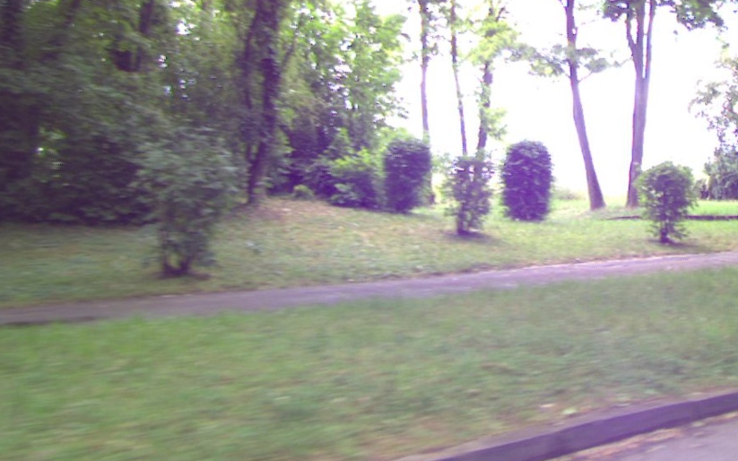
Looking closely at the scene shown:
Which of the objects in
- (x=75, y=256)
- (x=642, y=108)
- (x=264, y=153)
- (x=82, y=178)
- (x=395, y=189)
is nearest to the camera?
(x=75, y=256)

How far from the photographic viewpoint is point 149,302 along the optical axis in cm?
961

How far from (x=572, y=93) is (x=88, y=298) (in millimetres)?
23573

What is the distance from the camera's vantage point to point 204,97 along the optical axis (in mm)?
18075

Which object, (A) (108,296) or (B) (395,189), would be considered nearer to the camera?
(A) (108,296)

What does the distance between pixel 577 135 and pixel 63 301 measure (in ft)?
77.7

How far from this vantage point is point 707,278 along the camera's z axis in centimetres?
918

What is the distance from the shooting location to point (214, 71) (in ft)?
61.3

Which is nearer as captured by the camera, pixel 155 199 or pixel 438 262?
pixel 155 199

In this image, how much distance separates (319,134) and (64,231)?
10184 millimetres

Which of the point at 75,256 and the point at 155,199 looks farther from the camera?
the point at 75,256

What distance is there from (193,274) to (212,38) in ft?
37.8

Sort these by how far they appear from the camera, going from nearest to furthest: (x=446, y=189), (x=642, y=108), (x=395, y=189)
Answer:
(x=446, y=189) → (x=395, y=189) → (x=642, y=108)

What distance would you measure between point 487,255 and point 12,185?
729 centimetres

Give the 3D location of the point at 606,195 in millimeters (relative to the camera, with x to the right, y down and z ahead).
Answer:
(9653, -1307, 35281)

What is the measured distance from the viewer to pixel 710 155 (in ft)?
164

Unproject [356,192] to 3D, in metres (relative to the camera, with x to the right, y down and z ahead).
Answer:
(-0.22, -0.79, 19.25)

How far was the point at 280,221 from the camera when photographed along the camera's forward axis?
16.3 m

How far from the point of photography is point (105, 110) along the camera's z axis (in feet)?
51.1

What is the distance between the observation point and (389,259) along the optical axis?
12917 mm

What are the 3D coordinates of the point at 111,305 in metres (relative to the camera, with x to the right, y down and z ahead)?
(-2.48, 0.68, 9.46)

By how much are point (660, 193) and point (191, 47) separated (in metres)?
10.8

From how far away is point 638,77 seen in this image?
96.3 ft
